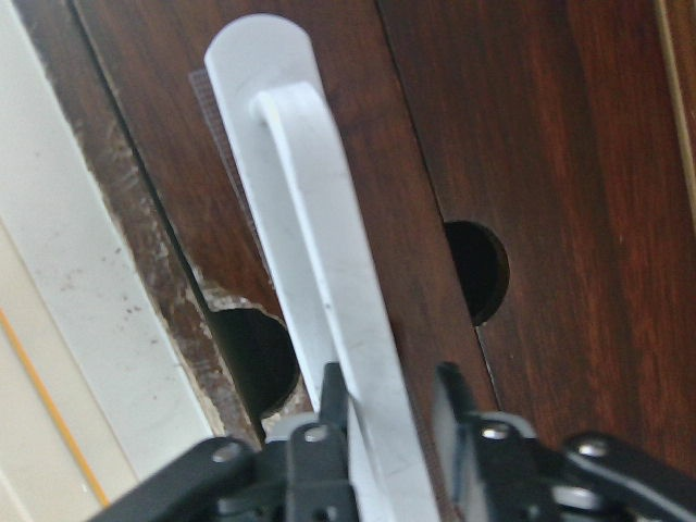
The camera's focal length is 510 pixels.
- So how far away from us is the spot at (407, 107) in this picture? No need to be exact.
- 16 cm, roughly.
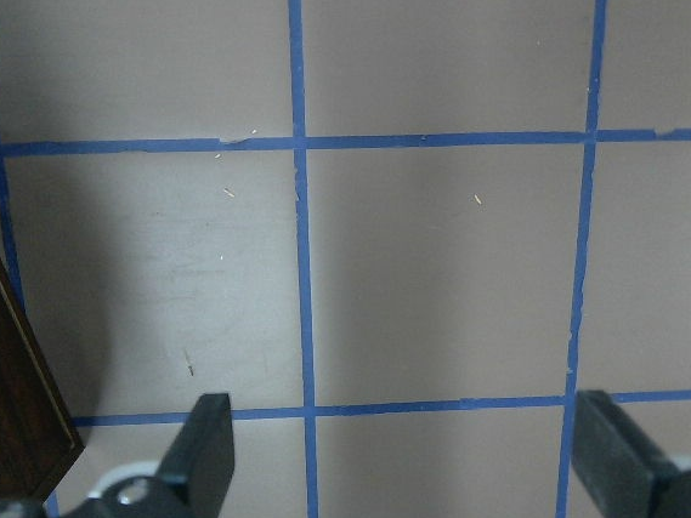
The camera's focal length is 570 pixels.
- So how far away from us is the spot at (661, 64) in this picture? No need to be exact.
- 45 cm, roughly.
